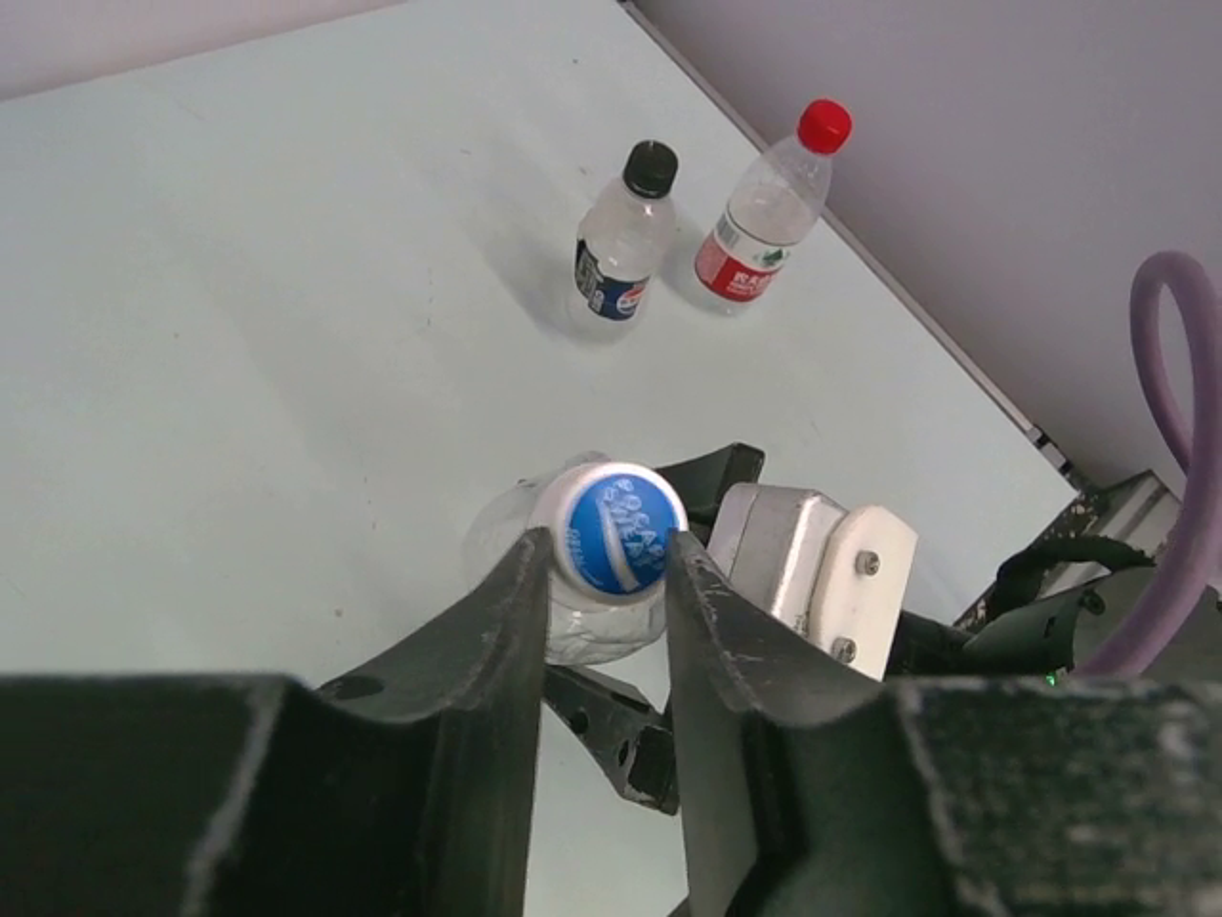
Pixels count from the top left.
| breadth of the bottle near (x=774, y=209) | 5.9 cm |
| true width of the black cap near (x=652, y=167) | 2.9 cm |
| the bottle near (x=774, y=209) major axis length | 16.1 cm |
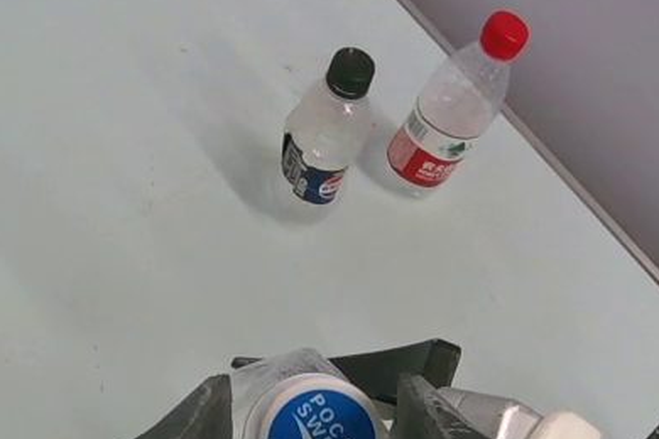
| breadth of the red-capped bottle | 6.0 cm |
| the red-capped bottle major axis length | 15.6 cm |
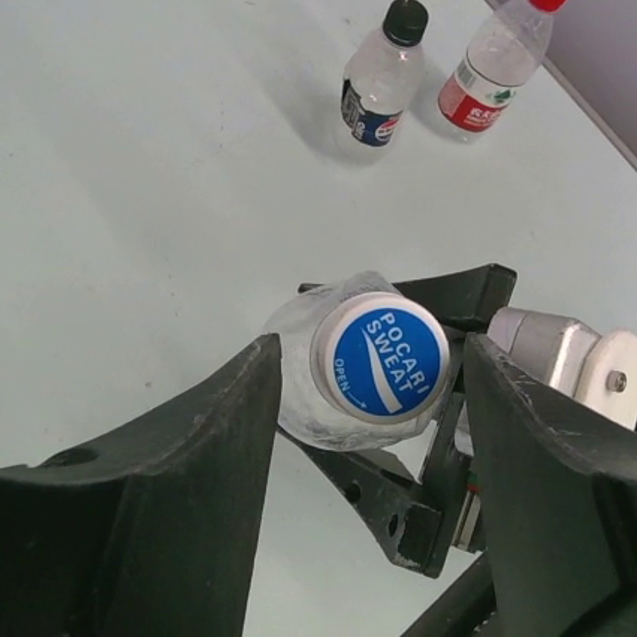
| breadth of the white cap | 3.5 cm |
